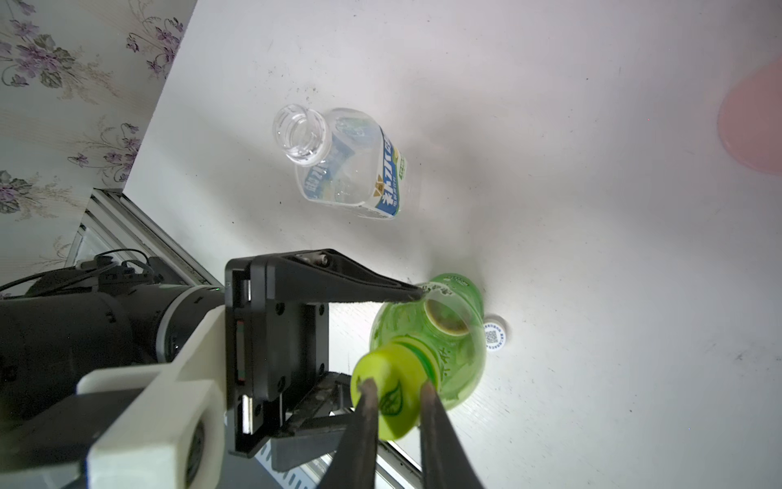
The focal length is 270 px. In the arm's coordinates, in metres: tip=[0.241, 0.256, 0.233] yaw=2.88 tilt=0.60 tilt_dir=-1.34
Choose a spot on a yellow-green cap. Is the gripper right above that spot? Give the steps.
Yellow-green cap: pixel (388, 393)
Spot straight below the gripper: (396, 398)
Error right in the image ≈ -0.002 m
Error up in the image ≈ 0.001 m
Image right, in the arm's axes = (cos(yaw), sin(yaw)) = (cos(2.88), sin(2.88)) = (-0.966, 0.259)
Image up, in the arm's axes = (-sin(yaw), cos(yaw)) = (-0.259, -0.966)
Move = error right × image right + error up × image up = -0.002 × (-0.966, 0.259) + 0.001 × (-0.259, -0.966) = (0.002, -0.001) m
Goal = tip + move = (0.241, 0.256) + (0.002, -0.001) = (0.243, 0.255) m
Length of the move = √(0.002² + (-0.001)²) = 0.002 m
Lined up (within 0.02 m)? 0.002 < 0.02, so yes
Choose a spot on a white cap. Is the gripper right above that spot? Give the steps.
White cap: pixel (493, 337)
Spot straight below the gripper: (396, 398)
Error right in the image ≈ 0.040 m
Error up in the image ≈ -0.031 m (as if seen from straight overhead; perspective puts the point's pixel above the landing spot)
Image right, in the arm's axes = (cos(yaw), sin(yaw)) = (cos(2.88), sin(2.88)) = (-0.966, 0.259)
Image up, in the arm's axes = (-sin(yaw), cos(yaw)) = (-0.259, -0.966)
Move = error right × image right + error up × image up = 0.040 × (-0.966, 0.259) + (-0.031) × (-0.259, -0.966) = (-0.031, 0.040) m
Goal = tip + move = (0.241, 0.256) + (-0.031, 0.040) = (0.210, 0.296) m
Length of the move = √((-0.031)² + 0.040²) = 0.051 m
Lined up (within 0.02 m)? 0.051 ≥ 0.02, so no
